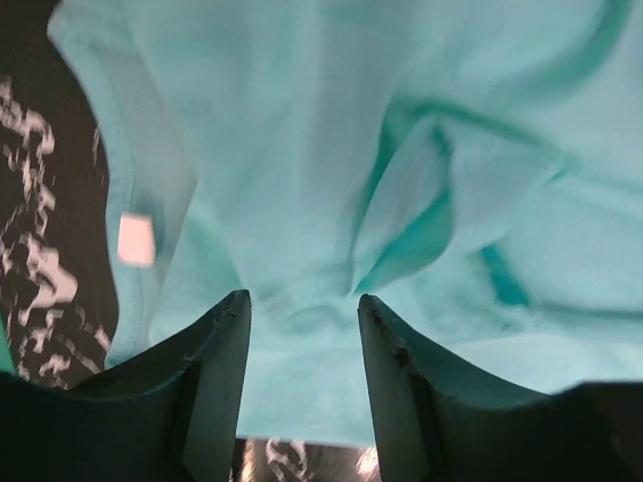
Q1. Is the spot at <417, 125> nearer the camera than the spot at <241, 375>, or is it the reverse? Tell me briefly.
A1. It's the spot at <241, 375>.

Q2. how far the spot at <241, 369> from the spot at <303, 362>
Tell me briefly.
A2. It comes to 4.2 inches.

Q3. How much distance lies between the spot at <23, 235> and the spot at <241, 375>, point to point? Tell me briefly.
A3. Just about 6.4 inches.

